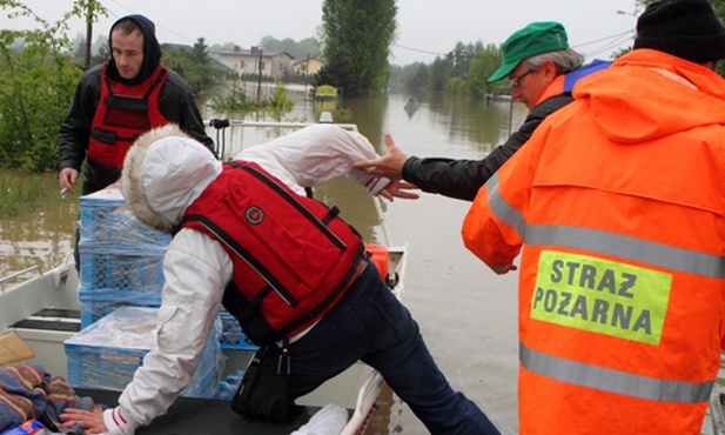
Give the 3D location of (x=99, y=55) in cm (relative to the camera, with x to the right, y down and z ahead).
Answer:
(-1447, -888, 4200)

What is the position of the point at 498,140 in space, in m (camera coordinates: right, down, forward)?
(4.28, -2.42, 23.97)

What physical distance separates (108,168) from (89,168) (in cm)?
16

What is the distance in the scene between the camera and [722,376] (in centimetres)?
526

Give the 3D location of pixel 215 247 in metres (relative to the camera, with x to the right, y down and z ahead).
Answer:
(-0.49, 0.10, 2.57)

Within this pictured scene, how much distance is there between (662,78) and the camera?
5.75ft

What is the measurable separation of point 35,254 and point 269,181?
230 inches

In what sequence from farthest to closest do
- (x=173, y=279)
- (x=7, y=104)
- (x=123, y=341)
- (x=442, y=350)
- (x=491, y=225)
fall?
(x=7, y=104)
(x=442, y=350)
(x=123, y=341)
(x=173, y=279)
(x=491, y=225)

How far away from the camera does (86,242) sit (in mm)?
3705

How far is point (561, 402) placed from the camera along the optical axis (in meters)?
1.73

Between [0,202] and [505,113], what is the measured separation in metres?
38.0

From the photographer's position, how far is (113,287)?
3824 mm

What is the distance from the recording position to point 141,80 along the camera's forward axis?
4.40 m

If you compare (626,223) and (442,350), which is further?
(442,350)

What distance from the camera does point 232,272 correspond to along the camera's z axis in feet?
8.63

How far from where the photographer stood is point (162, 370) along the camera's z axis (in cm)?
255

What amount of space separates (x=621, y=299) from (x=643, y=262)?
9 centimetres

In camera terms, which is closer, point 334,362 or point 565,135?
point 565,135

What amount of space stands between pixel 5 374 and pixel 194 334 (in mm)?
878

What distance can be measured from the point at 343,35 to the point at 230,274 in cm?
6094

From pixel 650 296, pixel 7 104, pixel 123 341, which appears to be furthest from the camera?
pixel 7 104

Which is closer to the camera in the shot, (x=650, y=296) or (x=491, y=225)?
(x=650, y=296)

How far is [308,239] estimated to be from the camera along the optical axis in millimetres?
2637
